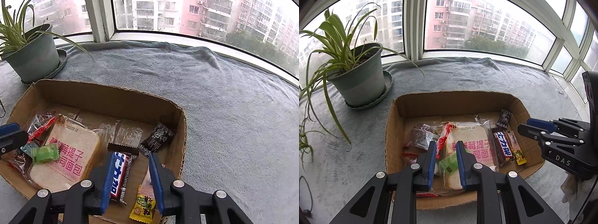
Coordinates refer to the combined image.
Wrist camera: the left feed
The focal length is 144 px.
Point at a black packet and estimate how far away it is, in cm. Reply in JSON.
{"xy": [157, 141], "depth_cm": 19.6}
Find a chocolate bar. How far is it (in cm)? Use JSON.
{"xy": [119, 175], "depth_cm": 16.2}
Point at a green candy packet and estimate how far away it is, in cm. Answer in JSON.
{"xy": [45, 156], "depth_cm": 16.4}
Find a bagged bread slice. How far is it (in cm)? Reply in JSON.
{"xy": [73, 150], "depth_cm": 16.7}
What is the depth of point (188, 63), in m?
0.309
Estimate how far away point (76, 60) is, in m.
0.343
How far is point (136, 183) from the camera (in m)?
0.179
